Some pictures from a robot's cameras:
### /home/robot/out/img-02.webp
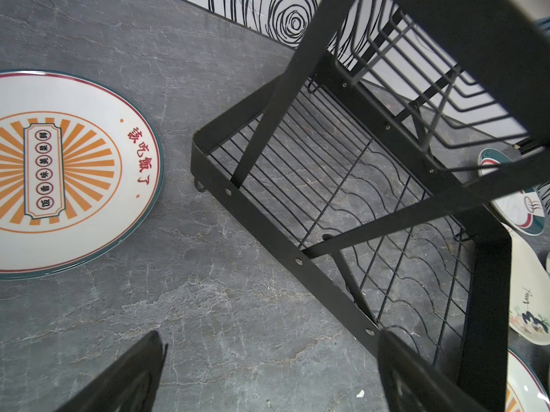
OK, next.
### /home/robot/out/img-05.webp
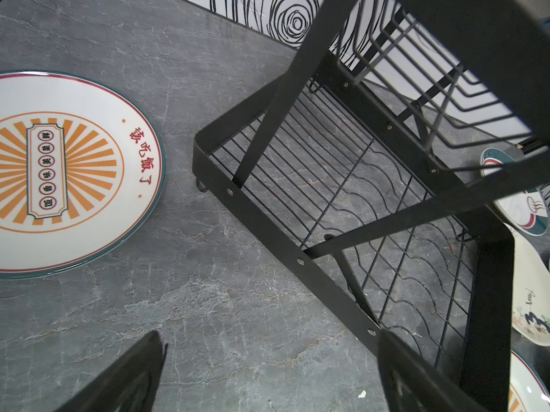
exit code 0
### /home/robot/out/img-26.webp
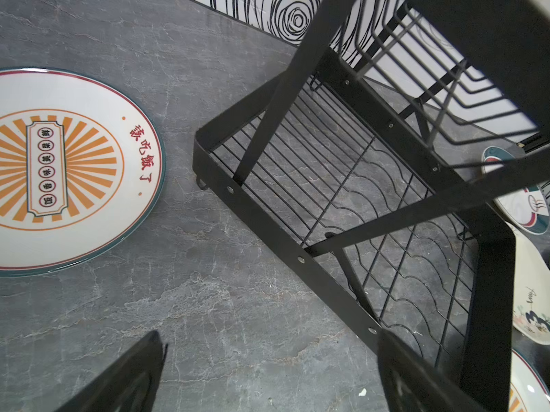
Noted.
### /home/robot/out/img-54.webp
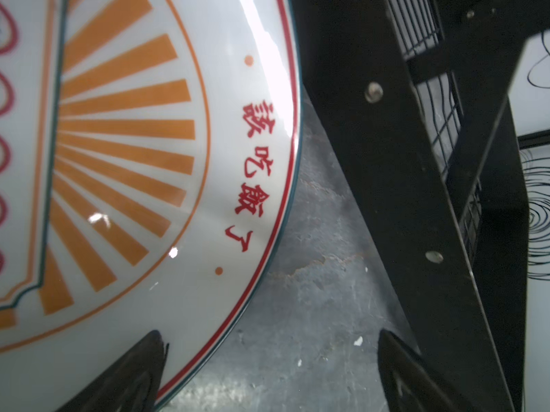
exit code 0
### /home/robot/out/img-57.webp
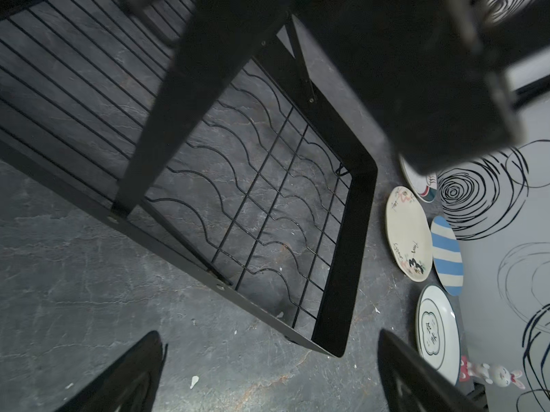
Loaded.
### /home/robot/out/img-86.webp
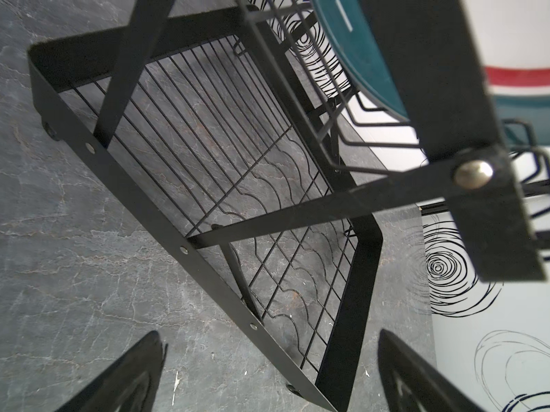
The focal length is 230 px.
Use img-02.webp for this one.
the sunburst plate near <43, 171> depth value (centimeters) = 22.3
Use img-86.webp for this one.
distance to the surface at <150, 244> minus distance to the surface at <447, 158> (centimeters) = 15.6
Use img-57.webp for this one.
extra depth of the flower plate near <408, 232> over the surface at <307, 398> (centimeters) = 25.0
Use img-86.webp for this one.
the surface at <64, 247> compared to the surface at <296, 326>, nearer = surface at <64, 247>
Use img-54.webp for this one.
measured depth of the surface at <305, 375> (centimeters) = 14.8
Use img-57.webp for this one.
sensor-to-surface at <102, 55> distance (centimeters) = 23.2
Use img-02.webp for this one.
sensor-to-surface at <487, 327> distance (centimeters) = 29.7
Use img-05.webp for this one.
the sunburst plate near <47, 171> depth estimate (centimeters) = 22.4
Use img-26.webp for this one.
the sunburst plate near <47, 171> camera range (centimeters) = 22.2
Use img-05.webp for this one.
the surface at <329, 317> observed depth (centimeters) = 27.8
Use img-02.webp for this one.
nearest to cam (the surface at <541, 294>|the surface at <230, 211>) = surface at <230, 211>
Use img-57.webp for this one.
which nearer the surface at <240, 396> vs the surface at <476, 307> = surface at <240, 396>
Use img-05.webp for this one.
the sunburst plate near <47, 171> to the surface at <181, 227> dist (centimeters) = 13.5
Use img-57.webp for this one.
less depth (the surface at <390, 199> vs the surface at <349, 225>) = surface at <349, 225>
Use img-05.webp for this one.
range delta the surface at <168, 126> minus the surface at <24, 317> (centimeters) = 10.8
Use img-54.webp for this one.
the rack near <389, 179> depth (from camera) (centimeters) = 12.9
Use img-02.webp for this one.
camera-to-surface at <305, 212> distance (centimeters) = 29.8
